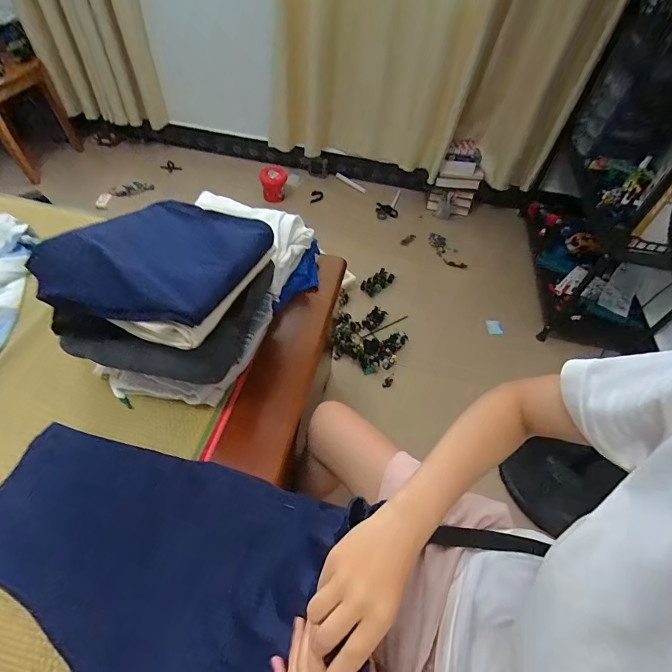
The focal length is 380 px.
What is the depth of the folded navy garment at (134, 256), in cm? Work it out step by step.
Endpoints: (32, 250), (250, 270)
Actual size: about 32.9 cm
Size in the image = sqrt((250 - 32)^2 + (270 - 250)^2) = 219 px
Depth = focal length * actual size / size in the image = 380 * 32.9 / 219 = 57.1 cm
